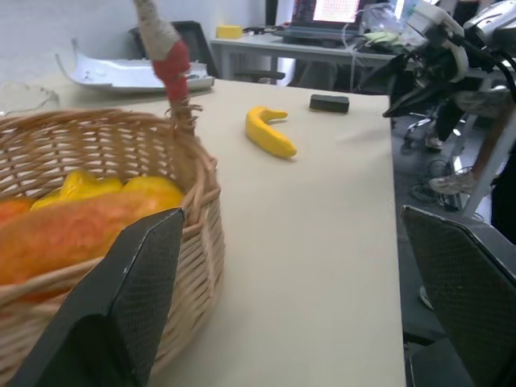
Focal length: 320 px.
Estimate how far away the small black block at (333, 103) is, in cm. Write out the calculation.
Real span ~ 7.1 cm
Opposite edges: (310, 101), (348, 105)
Apparent span = sqrt((348 - 310)**2 + (105 - 101)**2) = 38 px
Depth = focal length * real span / apparent span = 320 * 7.1 / 38 = 59.8 cm
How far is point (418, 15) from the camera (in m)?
0.36
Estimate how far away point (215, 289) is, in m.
0.20
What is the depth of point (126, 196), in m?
0.17
